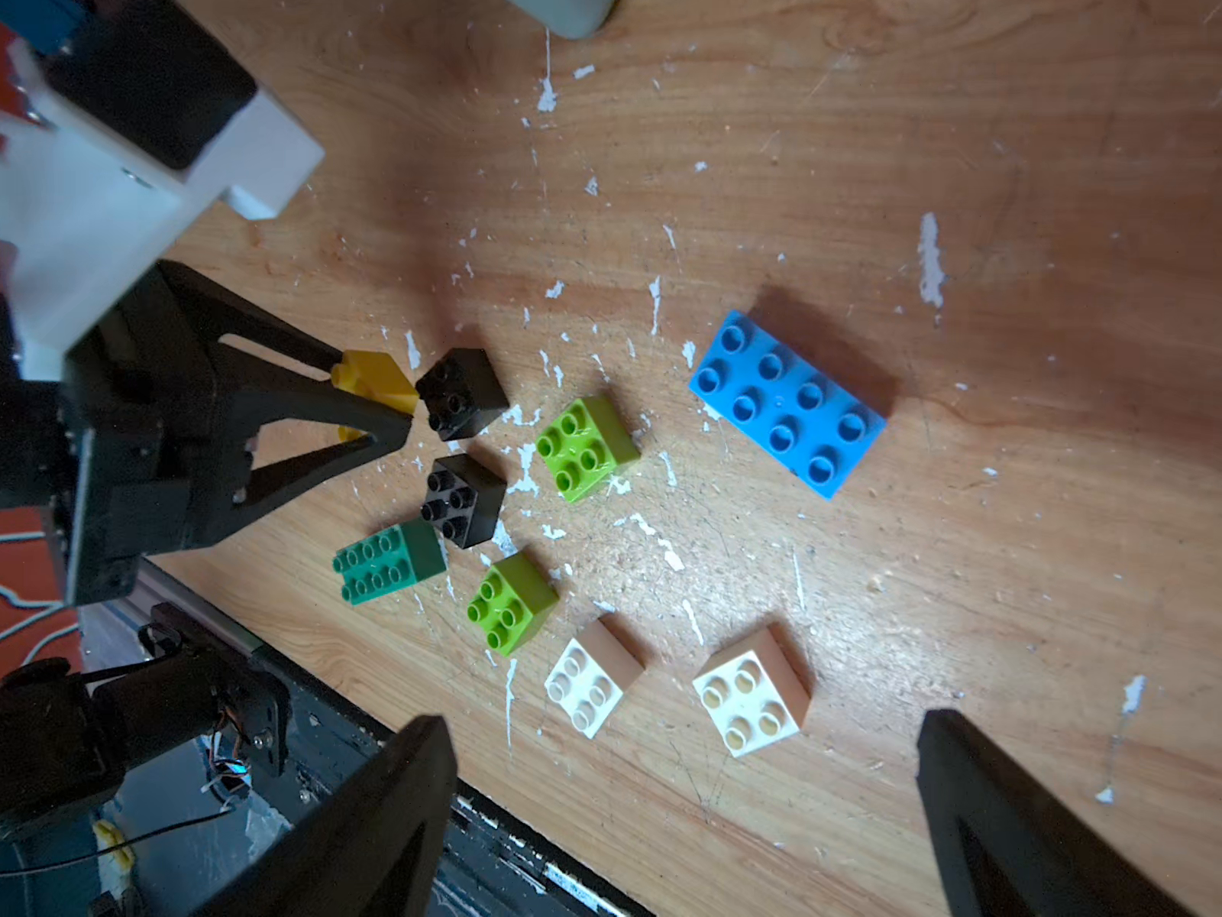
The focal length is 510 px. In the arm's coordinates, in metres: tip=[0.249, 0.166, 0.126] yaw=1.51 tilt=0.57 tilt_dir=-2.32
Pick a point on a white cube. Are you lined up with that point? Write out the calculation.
White cube: pixel (748, 685)
Going straight down, the gripper lands at: (819, 559)
Offset right in the picture: about -0.021 m
Offset up in the picture: about -0.043 m
Picture right, in the arm's axes = (cos(yaw), sin(yaw)) = (cos(1.51), sin(1.51)) = (0.061, 0.998)
Picture up, in the arm's axes = (-sin(yaw), cos(yaw)) = (-0.998, 0.061)
Move = offset right * picture right + offset up * picture up = -0.021 * (0.061, 0.998) + (-0.043) * (-0.998, 0.061) = (0.042, -0.024) m
Target = tip + move = (0.249, 0.166) + (0.042, -0.024) = (0.291, 0.142) m
Distance to move = sqrt(0.042^2 + (-0.024)^2) = 0.048 m
Lined up (within 0.02 m)? 0.048 >= 0.02, so no
